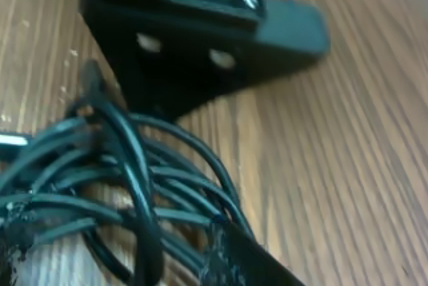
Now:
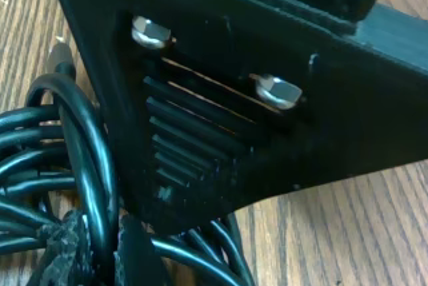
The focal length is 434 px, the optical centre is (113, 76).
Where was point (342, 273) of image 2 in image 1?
[316, 241]
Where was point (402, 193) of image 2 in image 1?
[371, 173]
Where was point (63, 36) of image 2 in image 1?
[76, 50]
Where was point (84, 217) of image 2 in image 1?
moved
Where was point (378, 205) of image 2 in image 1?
[349, 184]
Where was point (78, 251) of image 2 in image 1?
on the gripper
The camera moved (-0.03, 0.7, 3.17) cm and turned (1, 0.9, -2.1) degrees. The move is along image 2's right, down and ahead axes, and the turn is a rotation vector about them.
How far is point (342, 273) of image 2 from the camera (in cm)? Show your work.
Same point in image 1: (316, 241)
Lens distortion: small
With the camera's turn undone = (316, 241) rotated by (-1, -0.9, 2.1) degrees = (303, 256)
Disparity in x = 303 − 342 = -39 px
Pixels from centre = 303 − 113 = 190 px
Depth = (focal length × move right − pixels from centre × move ahead) ÷ disparity = (434 × (-0.03) − 190 × 3.17) ÷ (-39) = (-13.02 − 602.3) ÷ (-39) = -615.32 ÷ (-39) = 15.8 cm
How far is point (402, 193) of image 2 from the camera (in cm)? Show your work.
Same point in image 1: (371, 173)
Lens distortion: small
With the camera's turn undone = (371, 173) rotated by (-1, -0.9, 2.1) degrees = (359, 189)
Disparity in x = 359 − 402 = -43 px
Pixels from centre = 359 − 113 = 246 px
Depth = (focal length × move right − pixels from centre × move ahead) ÷ disparity = (434 × (-0.03) − 246 × 3.17) ÷ (-43) = (-13.02 − 779.82) ÷ (-43) = -792.84 ÷ (-43) = 18.4 cm
